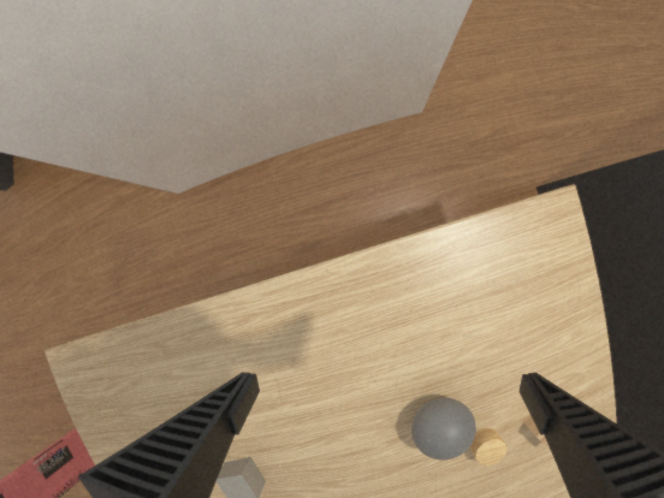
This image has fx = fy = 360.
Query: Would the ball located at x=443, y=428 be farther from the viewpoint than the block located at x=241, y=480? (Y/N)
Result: N.
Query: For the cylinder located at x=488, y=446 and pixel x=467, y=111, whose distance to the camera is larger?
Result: Pixel x=467, y=111, I'd say.
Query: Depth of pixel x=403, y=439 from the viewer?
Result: The camera is 14.2 in from pixel x=403, y=439.
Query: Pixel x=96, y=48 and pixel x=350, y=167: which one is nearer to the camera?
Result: Should be pixel x=96, y=48.
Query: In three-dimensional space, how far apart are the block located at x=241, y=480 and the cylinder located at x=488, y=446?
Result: I'd say 10.9 in.
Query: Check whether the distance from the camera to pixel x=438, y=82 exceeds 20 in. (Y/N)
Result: Y.
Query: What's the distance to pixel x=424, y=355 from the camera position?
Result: Pixel x=424, y=355 sits about 14.0 in away.
